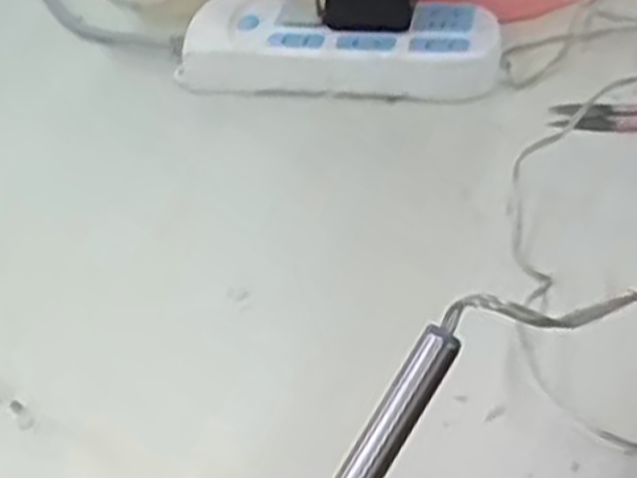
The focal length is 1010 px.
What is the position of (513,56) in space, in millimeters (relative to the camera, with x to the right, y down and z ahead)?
(117, -109, 602)

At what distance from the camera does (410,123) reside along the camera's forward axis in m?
0.552

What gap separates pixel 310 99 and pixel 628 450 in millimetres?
284

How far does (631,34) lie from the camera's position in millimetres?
603

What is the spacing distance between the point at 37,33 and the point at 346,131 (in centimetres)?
24.2

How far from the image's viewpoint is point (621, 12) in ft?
2.040

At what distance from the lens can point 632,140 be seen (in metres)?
0.533

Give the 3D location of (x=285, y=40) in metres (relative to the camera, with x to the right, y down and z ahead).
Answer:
(-0.019, -0.117, 0.590)

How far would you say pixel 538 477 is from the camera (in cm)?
37.8

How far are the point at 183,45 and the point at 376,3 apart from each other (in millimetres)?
121

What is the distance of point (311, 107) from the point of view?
22.76 inches

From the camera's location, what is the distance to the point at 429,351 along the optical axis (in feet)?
0.718

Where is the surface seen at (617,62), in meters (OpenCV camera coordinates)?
(0.177, -0.104, 0.595)

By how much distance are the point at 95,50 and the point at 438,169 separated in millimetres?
251

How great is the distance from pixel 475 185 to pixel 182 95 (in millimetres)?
195

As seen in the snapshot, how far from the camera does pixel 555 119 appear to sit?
559 millimetres

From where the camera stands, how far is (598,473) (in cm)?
37.5
